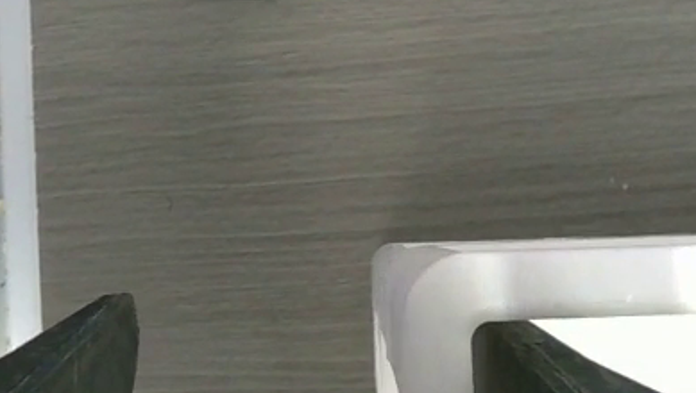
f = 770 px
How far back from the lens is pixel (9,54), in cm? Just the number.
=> 38.8
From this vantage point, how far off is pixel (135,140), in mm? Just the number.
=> 373
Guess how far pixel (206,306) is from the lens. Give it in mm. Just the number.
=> 368
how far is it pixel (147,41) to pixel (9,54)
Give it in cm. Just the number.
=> 7.6
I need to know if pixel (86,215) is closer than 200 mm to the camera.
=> no
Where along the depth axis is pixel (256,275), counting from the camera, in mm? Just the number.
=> 368
